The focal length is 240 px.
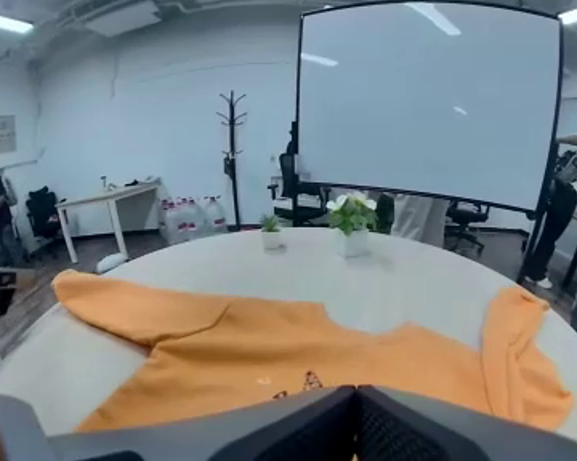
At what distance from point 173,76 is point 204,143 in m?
1.021

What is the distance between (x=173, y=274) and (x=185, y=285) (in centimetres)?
7.7

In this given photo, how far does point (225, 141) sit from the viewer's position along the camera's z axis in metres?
3.066

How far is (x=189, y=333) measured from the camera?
30.8 cm

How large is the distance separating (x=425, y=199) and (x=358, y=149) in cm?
54.2

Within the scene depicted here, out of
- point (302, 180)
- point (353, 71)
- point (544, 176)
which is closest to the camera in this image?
point (544, 176)

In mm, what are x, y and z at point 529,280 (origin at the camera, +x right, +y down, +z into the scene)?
(2264, 411, 1525)

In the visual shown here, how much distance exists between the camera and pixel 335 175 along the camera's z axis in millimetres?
1202

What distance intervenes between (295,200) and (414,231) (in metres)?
0.744

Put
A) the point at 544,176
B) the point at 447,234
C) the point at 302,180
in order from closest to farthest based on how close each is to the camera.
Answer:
the point at 544,176 < the point at 302,180 < the point at 447,234

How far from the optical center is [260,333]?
30.2 centimetres

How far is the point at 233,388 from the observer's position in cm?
22.9

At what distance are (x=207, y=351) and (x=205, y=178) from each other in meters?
3.197

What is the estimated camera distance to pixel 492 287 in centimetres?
36.5

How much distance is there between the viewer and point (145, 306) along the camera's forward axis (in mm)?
378

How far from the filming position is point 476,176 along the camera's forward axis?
82.5cm

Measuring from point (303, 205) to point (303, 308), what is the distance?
2.206 meters

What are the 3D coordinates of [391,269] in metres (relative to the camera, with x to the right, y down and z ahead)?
(0.220, 0.082, 0.480)

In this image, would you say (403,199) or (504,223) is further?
(504,223)

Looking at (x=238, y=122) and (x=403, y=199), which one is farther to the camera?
(x=238, y=122)

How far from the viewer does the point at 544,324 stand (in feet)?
0.761

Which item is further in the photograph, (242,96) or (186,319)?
(242,96)

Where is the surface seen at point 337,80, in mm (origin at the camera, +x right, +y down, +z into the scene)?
(194, -717, 1070)
